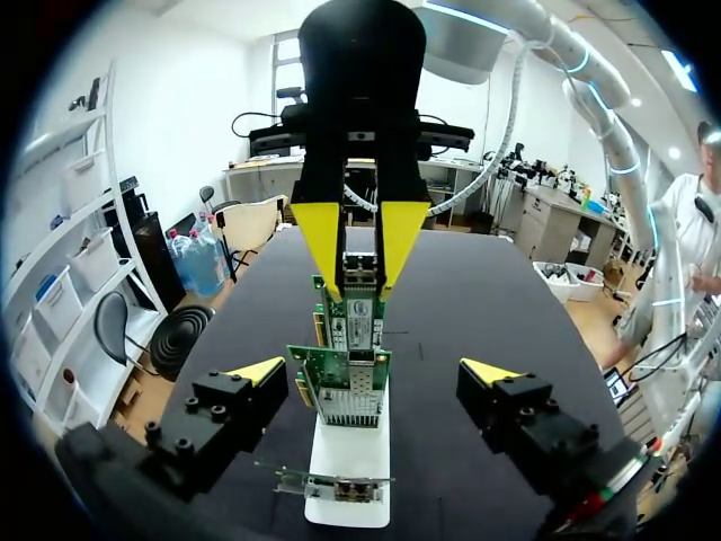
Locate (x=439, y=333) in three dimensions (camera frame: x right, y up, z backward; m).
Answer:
(0.105, -0.087, -0.344)

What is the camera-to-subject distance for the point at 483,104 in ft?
6.888

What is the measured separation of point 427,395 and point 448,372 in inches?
1.82

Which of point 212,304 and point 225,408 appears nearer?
point 225,408

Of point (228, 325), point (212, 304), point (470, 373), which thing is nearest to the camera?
point (470, 373)

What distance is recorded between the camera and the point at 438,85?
2047mm

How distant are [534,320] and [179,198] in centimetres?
259.5

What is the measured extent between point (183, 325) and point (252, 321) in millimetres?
530

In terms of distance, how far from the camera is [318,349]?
0.140 meters

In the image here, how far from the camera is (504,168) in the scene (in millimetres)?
1886

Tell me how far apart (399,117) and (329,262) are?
0.322 feet

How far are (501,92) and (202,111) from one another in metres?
3.440

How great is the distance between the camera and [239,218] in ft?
3.856

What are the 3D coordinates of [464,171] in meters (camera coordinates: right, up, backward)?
(1.048, 1.164, -2.330)

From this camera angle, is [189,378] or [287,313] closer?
[189,378]

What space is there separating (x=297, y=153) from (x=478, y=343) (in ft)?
9.758

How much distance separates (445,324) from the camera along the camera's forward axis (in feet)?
1.176

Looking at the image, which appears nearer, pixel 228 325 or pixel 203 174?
pixel 228 325

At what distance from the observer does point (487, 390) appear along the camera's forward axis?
0.249 ft

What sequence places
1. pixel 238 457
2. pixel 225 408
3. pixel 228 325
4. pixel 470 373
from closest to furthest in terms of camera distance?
pixel 225 408 < pixel 470 373 < pixel 238 457 < pixel 228 325

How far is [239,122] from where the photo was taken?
7.200 ft

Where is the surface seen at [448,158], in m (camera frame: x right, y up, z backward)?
(0.901, 1.362, -2.406)

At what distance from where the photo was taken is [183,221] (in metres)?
1.670
